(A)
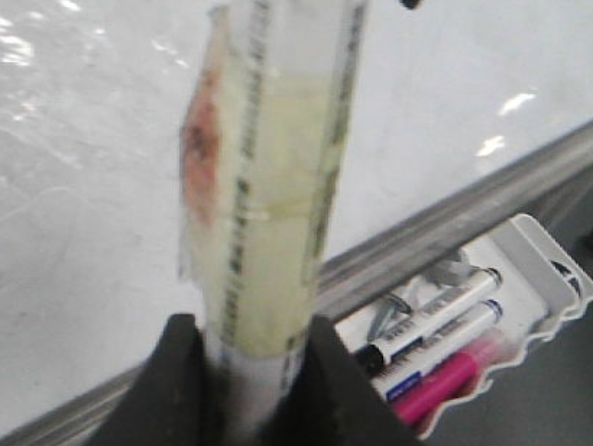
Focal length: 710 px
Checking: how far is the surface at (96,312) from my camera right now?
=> The surface at (96,312) has a depth from the camera of 18.3 centimetres.
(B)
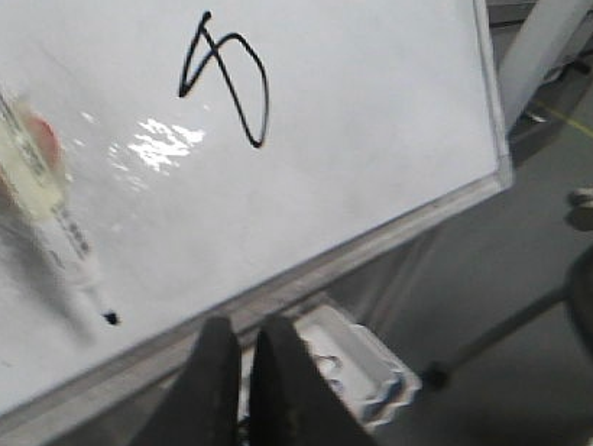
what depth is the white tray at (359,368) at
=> Along the camera's viewing axis, the white tray at (359,368) is 63.5 centimetres out.
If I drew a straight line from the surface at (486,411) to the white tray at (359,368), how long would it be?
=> A string stretched from the surface at (486,411) to the white tray at (359,368) would measure 133.6 centimetres.
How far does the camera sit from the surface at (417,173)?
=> In camera coordinates, the surface at (417,173) has a depth of 53.9 centimetres.
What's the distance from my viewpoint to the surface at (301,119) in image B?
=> The estimated depth of the surface at (301,119) in image B from the camera is 42.3 centimetres.
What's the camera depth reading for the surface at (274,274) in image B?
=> The camera depth at the surface at (274,274) in image B is 39.9 centimetres.
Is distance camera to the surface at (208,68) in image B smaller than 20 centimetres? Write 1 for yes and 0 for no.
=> 0
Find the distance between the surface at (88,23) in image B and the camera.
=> The range from the camera to the surface at (88,23) in image B is 30.0 centimetres.
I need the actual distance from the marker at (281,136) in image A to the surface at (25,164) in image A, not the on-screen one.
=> The direct distance between the marker at (281,136) in image A and the surface at (25,164) in image A works out to 10.2 centimetres.
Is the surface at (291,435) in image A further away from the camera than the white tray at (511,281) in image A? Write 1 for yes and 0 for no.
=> 0
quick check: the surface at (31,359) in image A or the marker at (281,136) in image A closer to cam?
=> Of the surface at (31,359) in image A and the marker at (281,136) in image A, the camera is closer to the marker at (281,136) in image A.
